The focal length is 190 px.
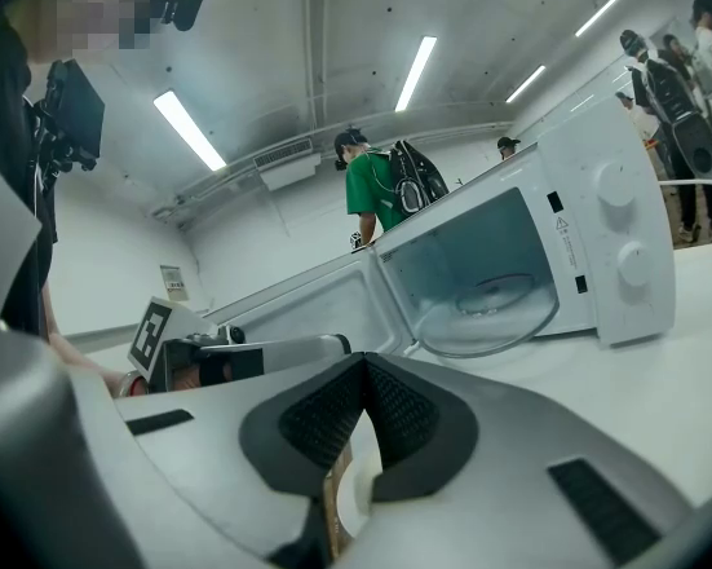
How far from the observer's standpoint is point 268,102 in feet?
5.644

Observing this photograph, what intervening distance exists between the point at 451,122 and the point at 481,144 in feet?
3.538

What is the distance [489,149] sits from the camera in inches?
140.46

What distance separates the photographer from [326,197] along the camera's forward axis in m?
3.244

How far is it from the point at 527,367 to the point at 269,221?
144.11 inches

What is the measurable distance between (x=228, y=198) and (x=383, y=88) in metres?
3.306

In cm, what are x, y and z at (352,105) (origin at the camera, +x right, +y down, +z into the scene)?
(-8.4, -279.2, 230.4)

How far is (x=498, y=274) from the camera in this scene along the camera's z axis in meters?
0.441

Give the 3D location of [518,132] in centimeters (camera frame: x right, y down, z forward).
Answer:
(443.0, -397.0, 329.1)

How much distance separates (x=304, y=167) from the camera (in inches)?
110.32

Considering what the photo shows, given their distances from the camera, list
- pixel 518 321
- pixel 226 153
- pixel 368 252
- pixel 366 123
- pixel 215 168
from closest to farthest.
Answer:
pixel 518 321 < pixel 368 252 < pixel 215 168 < pixel 226 153 < pixel 366 123

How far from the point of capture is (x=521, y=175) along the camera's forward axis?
0.509ft

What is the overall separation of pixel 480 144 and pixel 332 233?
4353 mm

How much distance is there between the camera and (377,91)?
7.028 ft

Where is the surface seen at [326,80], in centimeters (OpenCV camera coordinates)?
(-42.0, -262.2, 171.8)

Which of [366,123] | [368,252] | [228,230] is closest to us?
[368,252]

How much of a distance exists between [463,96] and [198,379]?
17.379ft

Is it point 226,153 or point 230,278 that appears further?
point 230,278

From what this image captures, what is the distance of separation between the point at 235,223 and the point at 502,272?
3.861 meters

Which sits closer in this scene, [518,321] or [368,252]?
[518,321]

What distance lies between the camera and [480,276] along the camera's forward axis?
483mm

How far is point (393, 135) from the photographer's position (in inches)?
119.65
